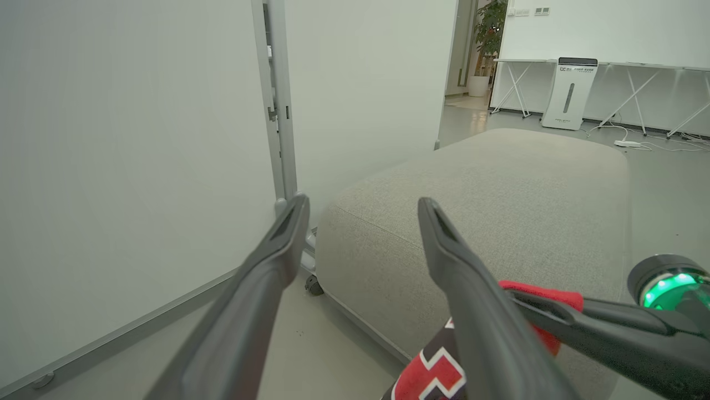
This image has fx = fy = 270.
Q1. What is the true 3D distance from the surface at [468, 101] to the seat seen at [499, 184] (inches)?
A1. My estimate is 170.2 inches.

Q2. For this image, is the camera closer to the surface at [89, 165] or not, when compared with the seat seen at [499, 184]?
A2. Yes

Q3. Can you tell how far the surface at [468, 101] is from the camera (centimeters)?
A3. Estimated at 436.6 centimeters.

